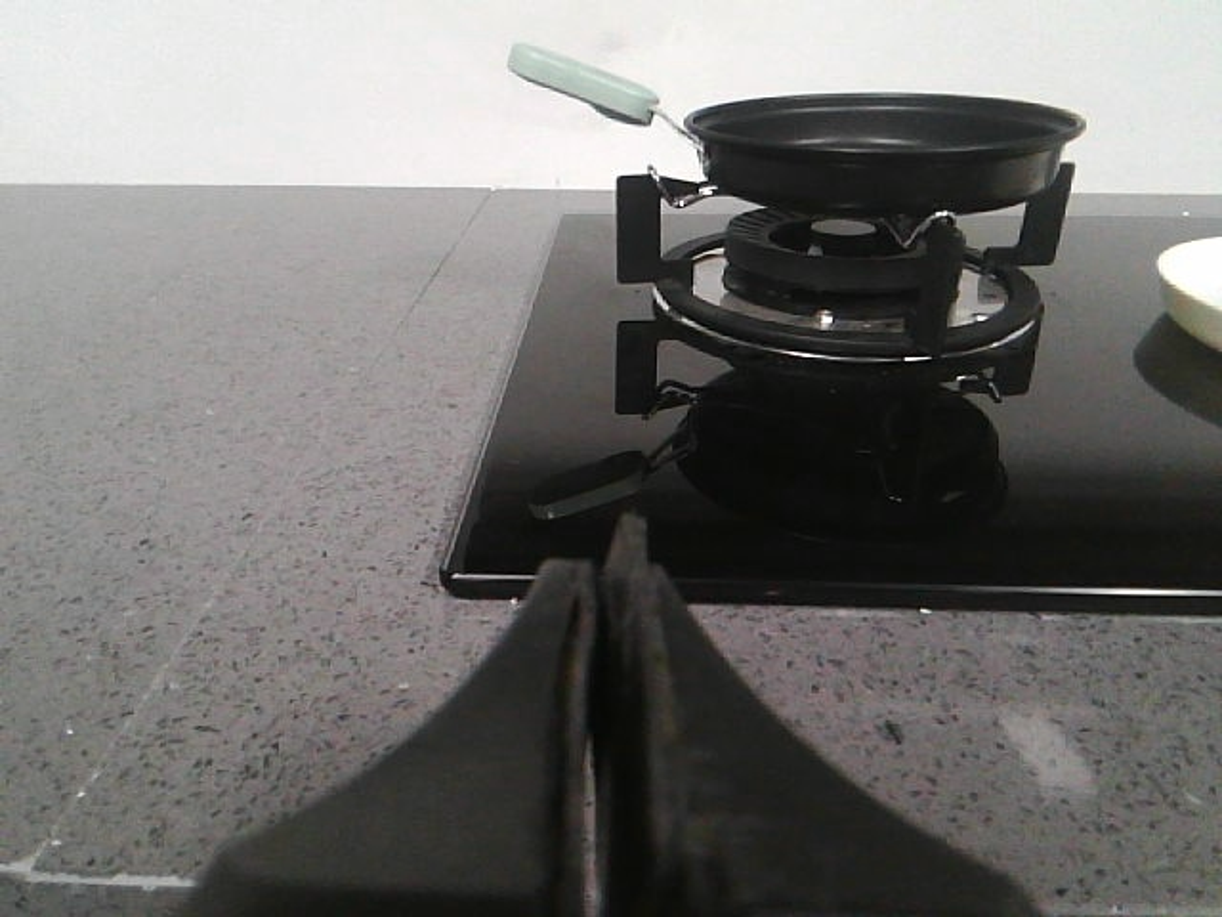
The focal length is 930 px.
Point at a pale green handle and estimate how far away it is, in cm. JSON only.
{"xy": [617, 96], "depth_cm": 38.2}
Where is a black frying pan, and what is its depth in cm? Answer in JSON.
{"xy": [812, 161], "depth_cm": 35.0}
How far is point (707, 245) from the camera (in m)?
0.494
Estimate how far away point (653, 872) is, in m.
0.068
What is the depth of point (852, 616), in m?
0.243
